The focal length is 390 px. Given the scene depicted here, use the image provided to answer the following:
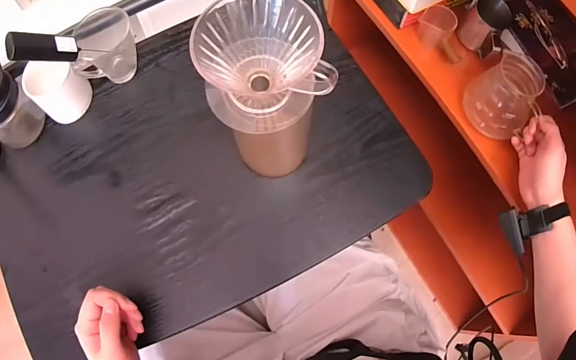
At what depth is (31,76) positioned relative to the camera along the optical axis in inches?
16.37

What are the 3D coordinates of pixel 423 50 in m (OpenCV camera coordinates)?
(0.232, -0.217, 0.607)

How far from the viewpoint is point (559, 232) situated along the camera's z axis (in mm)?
405

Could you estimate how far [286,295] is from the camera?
1.881ft

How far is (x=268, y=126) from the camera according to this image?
348 mm

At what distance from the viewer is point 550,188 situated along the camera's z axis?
1.376 feet

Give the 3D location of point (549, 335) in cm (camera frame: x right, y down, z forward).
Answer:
(30.9, 21.0, 37.0)

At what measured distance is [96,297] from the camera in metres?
0.354

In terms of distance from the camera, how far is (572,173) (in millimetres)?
530

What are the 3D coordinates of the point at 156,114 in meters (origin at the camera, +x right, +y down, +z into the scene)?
(-0.179, -0.083, 0.497)

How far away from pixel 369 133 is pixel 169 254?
291 millimetres

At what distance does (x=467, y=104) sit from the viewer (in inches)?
21.62

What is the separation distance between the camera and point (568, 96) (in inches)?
20.22
